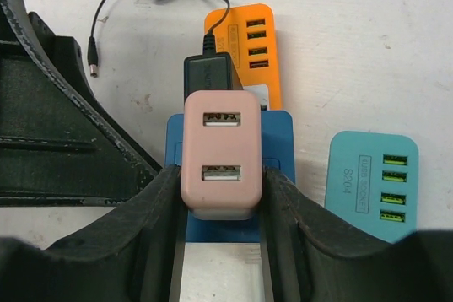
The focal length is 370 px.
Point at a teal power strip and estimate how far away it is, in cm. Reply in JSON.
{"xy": [372, 183], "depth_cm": 21.0}
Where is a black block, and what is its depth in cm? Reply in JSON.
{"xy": [210, 74], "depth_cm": 19.0}
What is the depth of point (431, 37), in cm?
25.2
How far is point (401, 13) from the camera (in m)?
0.263
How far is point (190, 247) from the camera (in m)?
0.251
